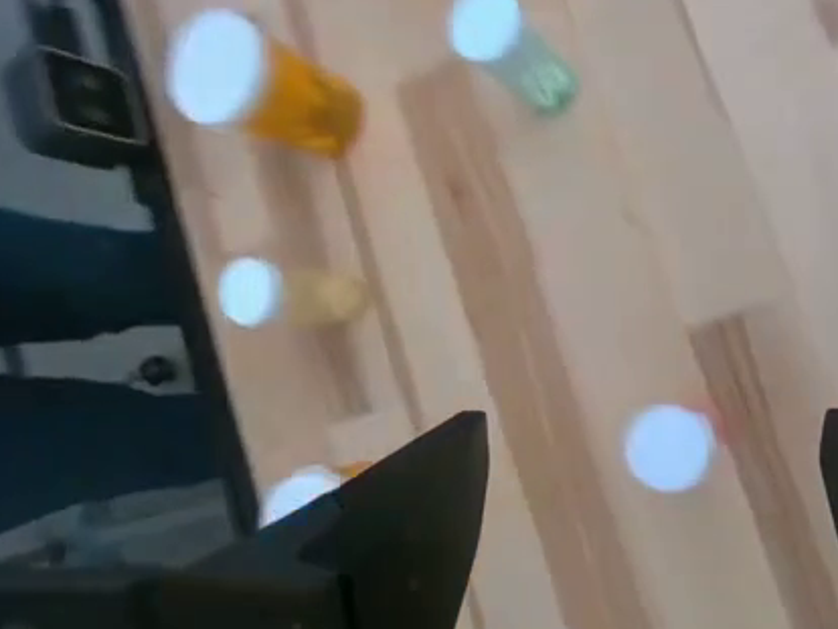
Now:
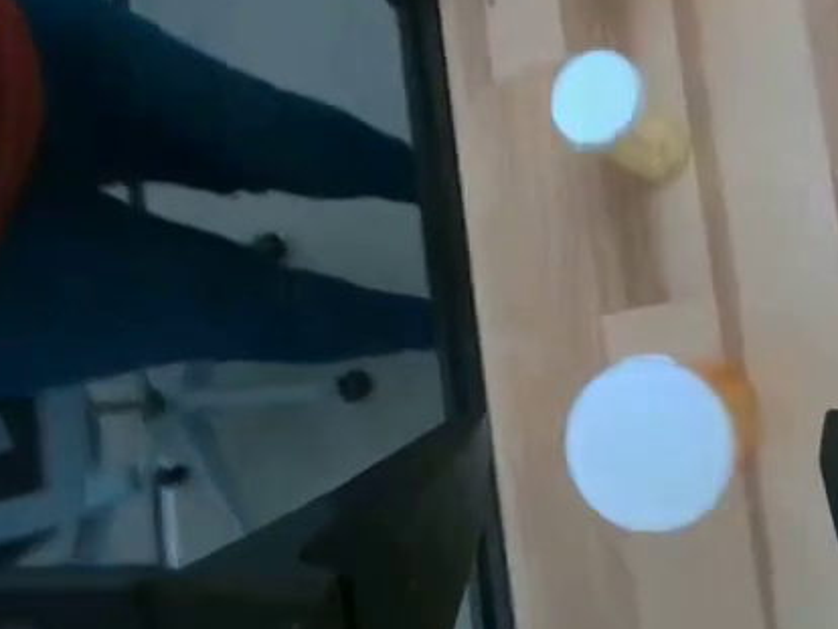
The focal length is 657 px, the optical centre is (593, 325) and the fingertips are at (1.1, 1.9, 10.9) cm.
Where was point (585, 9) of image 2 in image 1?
[279, 195]
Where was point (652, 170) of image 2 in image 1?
[337, 317]
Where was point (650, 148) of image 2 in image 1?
[330, 304]
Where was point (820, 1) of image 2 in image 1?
[434, 176]
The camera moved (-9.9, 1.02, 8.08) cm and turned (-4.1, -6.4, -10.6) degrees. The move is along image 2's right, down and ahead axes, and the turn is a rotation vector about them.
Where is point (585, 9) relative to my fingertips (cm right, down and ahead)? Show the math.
Match in image 1: (279, 195)
Lens distortion: small
With the camera's turn undone = (279, 195) rotated by (4.1, 6.4, 10.6) degrees = (392, 104)
Shift in x = 392 − 585 = -193 px
Pixels from centre = 392 − 593 = -201 px
Depth = (focal length × move right − pixels from centre × move ahead) / shift = (657 × (-9.9) − (-201) × 8.08) / (-193) = (-6504.3 − (-1624.08)) / (-193) = -4880.22 / (-193) = 25.3 cm
Right of the camera = (x − centre x) × depth / focal length = (585 − 593) × 25.3 / 657 = -0.3 cm
Down from the camera = (y − centre y) × depth / focal length = (9 − 325) × 25.3 / 657 = -12.2 cm
From the fingertips = (right, down, depth) − fingertips = (-0.3, -12.2, 25.3) − (1.1, 1.9, 10.9) = (-1.4, -14.1, 14.4) cm
Would closing now pinch that exact spot? no
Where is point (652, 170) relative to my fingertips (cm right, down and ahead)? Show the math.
Match in image 1: (337, 317)
Lens distortion: small
With the camera's turn undone = (337, 317) rotated by (4.1, 6.4, 10.6) degrees = (427, 232)
Shift in x = 427 − 652 = -225 px
Pixels from centre = 427 − 593 = -166 px
Depth = (focal length × move right − pixels from centre × move ahead) / shift = (657 × (-9.9) − (-166) × 8.08) / (-225) = (-6504.3 − (-1341.28)) / (-225) = -5163.02 / (-225) = 22.9 cm
Right of the camera = (x − centre x) × depth / focal length = (652 − 593) × 22.9 / 657 = 2.1 cm
Down from the camera = (y − centre y) × depth / focal length = (170 − 325) × 22.9 / 657 = -5.4 cm
From the fingertips = (right, down, depth) − fingertips = (2.1, -5.4, 22.9) − (1.1, 1.9, 10.9) = (1.0, -7.3, 12.0) cm
Would closing now pinch that exact spot? no
